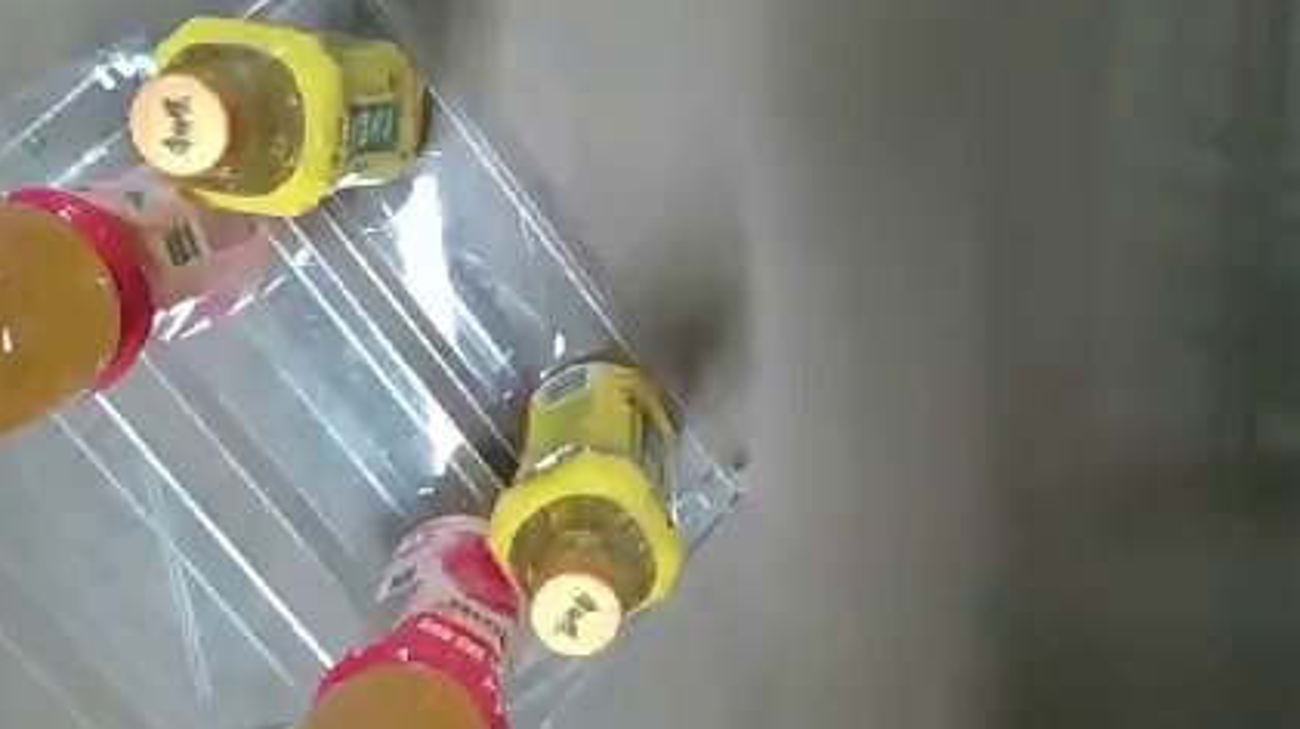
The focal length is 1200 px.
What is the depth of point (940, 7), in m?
0.538
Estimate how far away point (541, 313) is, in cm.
57.1
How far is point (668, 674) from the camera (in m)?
0.619
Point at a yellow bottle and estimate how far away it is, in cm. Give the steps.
Location: (585, 532)
Edges: (494, 513), (673, 503)
Size in the image = sqrt((673 - 494)^2 + (513 - 503)^2) = 179 px
True size: about 6.3 cm
Distance = focal length * true size / size in the image = 1200 * 6.3 / 179 = 42.2 cm
